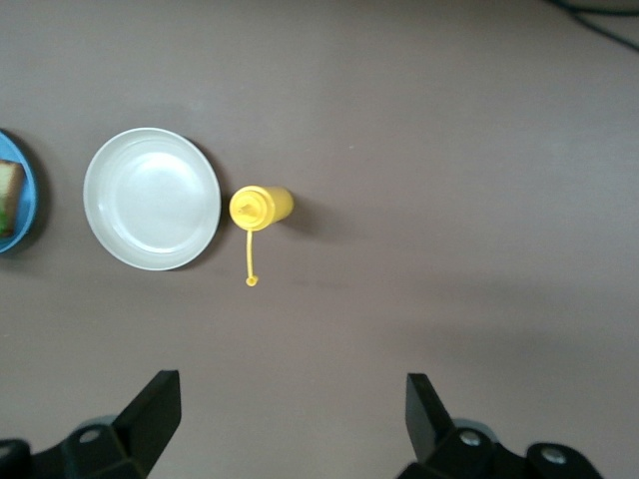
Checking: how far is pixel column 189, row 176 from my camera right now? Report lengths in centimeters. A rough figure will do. 54 centimeters.
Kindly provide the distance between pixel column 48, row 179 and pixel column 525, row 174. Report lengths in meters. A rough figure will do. 0.68 meters.
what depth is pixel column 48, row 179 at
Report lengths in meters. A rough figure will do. 0.57 meters.
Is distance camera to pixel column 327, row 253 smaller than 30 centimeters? No.
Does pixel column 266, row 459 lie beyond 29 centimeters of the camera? Yes.
